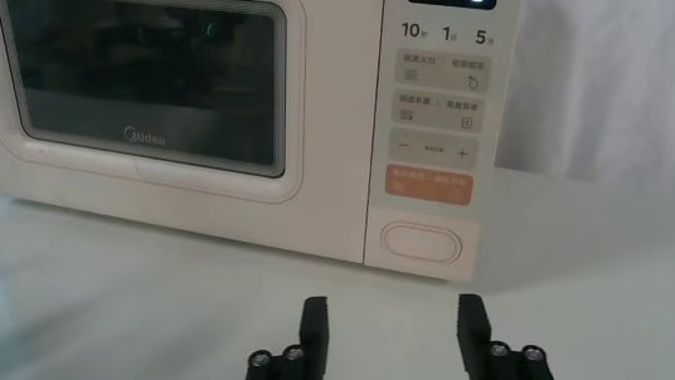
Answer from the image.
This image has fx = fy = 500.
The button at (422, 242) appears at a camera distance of 35 cm.
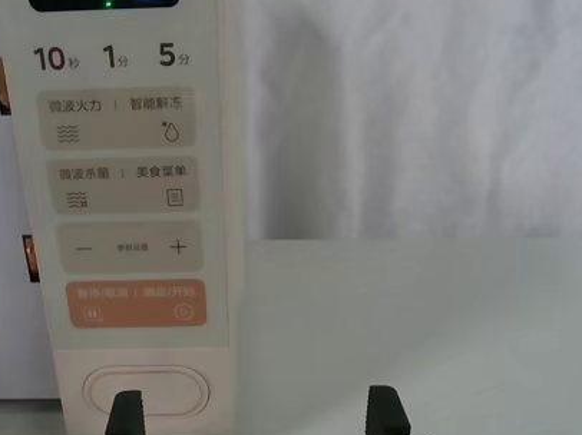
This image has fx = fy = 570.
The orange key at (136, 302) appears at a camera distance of 24 cm.
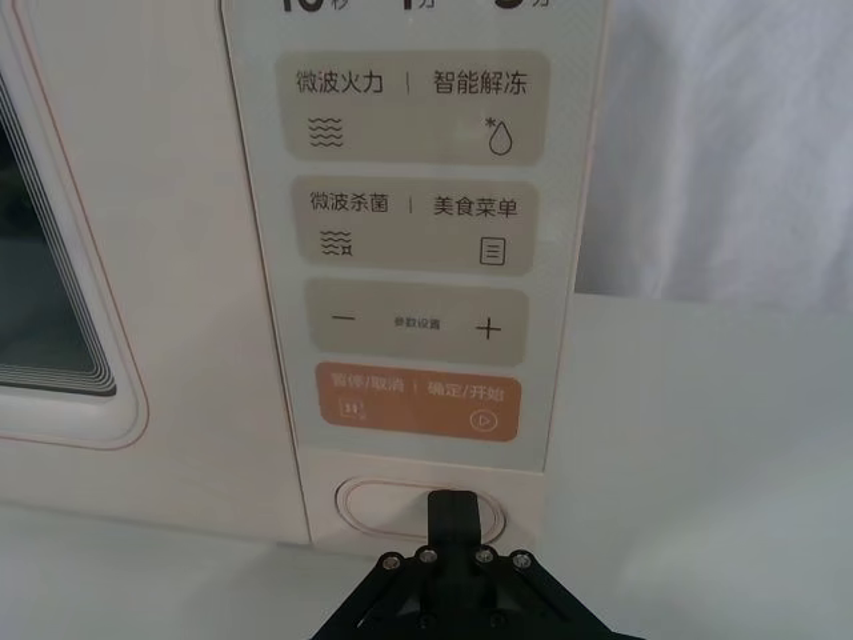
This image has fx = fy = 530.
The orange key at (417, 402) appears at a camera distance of 15 cm.
